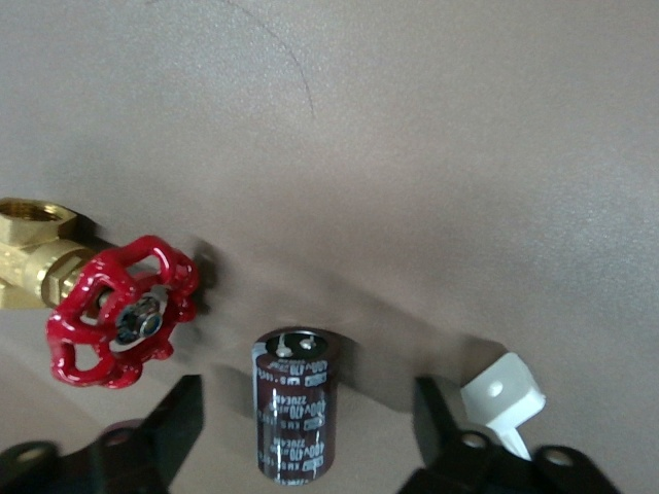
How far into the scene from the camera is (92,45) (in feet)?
0.44

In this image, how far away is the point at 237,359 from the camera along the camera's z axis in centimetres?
15.8

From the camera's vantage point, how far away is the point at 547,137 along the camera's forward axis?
125mm

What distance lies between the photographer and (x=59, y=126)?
14.3cm

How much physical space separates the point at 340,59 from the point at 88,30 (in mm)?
86

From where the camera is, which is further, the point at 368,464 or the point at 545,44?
the point at 368,464

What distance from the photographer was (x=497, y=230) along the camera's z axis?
134 millimetres

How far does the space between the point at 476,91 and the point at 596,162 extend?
0.04 metres

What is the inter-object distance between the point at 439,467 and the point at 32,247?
14.0 centimetres

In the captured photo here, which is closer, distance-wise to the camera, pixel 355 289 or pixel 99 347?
pixel 99 347

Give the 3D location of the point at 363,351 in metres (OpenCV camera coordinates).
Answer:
(0.012, 0.038, 0.151)

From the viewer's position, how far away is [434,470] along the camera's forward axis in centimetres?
8.9

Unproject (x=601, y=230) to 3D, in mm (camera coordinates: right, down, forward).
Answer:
(89, -7, 130)

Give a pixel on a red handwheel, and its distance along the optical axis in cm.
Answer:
(118, 314), 11.4 cm

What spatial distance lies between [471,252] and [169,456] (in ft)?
0.39

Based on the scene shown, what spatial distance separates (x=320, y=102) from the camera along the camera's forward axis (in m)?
0.13

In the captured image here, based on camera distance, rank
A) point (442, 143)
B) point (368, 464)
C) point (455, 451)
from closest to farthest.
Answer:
point (455, 451) → point (442, 143) → point (368, 464)

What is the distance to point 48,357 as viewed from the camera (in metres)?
0.17
